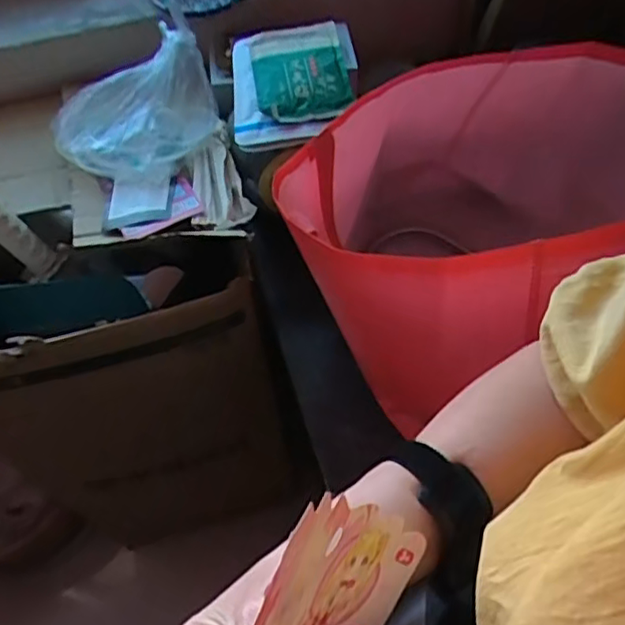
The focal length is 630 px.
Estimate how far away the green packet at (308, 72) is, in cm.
66.8
